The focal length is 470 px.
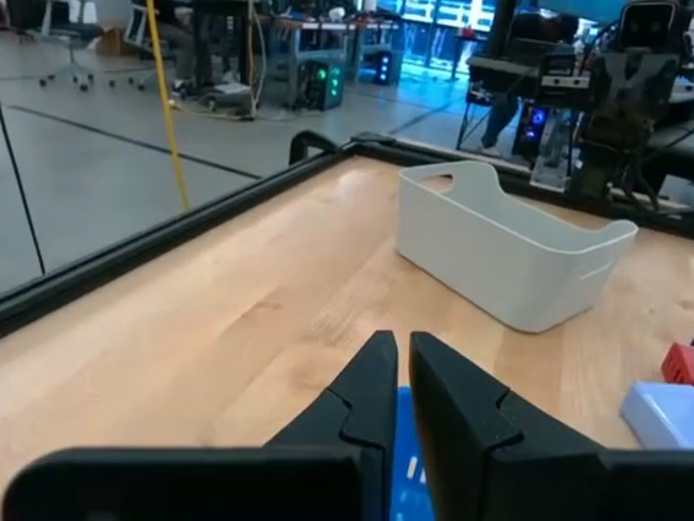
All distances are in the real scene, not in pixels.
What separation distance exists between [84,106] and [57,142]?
109.7 cm

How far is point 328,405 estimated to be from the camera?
2.73 inches

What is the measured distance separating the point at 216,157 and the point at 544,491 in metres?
3.618

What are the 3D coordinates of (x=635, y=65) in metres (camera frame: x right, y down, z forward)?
(0.282, -0.190, 0.449)

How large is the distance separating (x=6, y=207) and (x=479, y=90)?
2.373 metres

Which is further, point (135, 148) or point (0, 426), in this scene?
point (135, 148)

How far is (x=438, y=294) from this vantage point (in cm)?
43.7

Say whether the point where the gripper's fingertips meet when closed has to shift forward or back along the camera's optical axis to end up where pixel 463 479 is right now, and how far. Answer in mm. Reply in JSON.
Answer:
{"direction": "back", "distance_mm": 41}

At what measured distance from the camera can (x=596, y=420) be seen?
0.316m

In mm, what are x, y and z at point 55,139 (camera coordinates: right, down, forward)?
(-2066, -856, 3349)

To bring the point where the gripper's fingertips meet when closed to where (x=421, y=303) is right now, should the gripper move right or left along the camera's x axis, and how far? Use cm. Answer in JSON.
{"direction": "right", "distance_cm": 5.4}

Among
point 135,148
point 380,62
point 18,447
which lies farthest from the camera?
point 380,62

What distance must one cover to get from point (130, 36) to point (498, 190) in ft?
18.728

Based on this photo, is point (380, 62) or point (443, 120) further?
point (380, 62)

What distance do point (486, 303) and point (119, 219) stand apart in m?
2.386

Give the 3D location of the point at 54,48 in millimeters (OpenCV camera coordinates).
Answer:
(-3092, -2237, 4988)

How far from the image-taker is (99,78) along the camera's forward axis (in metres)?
5.068

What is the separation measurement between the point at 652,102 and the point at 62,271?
0.548 meters

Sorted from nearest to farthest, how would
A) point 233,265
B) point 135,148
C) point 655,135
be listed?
point 233,265, point 655,135, point 135,148

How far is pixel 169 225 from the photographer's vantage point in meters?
0.457

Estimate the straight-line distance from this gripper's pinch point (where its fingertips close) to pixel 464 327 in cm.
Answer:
30.0

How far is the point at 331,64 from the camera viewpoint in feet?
16.014

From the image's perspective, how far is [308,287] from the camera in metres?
0.420

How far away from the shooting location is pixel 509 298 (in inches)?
15.42

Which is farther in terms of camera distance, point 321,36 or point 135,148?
point 321,36

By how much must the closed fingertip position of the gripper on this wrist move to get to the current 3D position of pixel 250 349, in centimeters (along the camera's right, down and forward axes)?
(-8.2, 4.4, 23.0)

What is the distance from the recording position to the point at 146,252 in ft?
1.387
